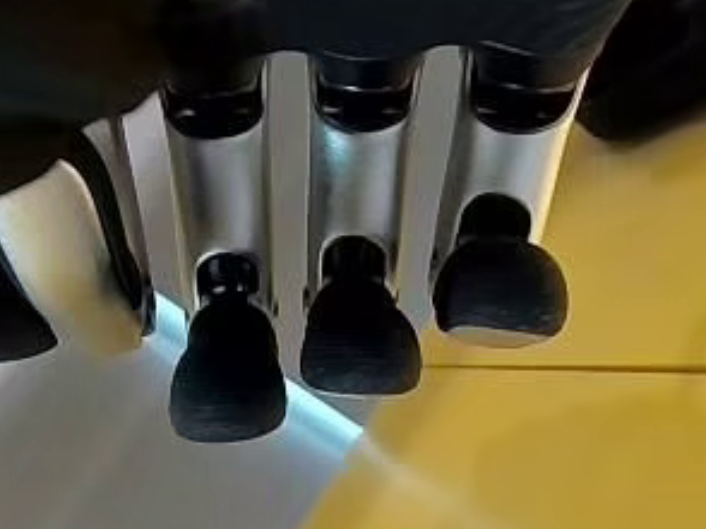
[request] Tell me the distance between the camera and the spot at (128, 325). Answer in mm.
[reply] approximately 138 millimeters
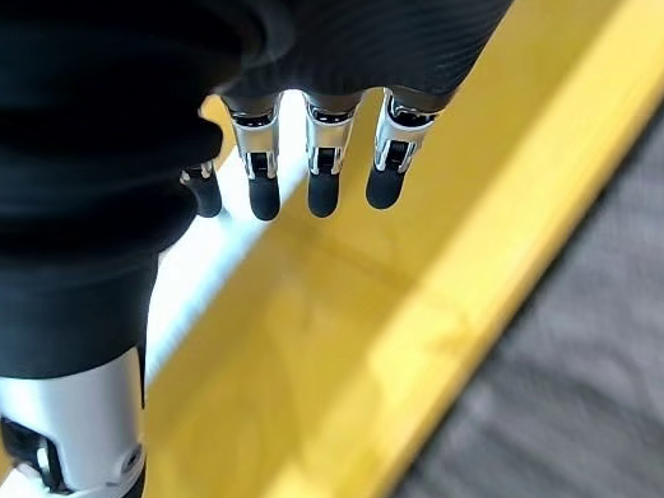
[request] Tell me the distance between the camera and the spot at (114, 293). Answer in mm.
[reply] approximately 62 millimeters
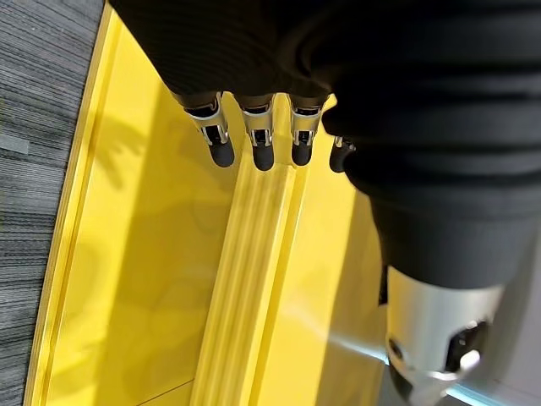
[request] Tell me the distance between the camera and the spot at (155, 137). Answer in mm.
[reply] approximately 432 millimeters
